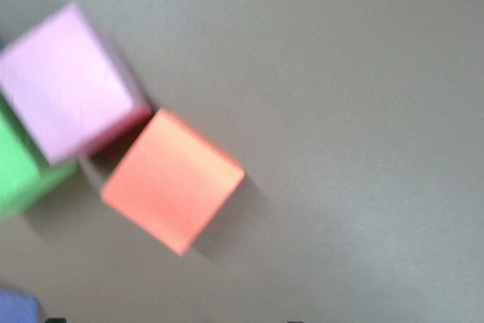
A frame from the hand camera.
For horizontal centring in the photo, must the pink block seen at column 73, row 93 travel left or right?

right

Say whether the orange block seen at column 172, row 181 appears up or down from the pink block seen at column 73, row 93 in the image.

down

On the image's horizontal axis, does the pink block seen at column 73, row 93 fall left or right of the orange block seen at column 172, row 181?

left

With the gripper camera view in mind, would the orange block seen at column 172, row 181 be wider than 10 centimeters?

no

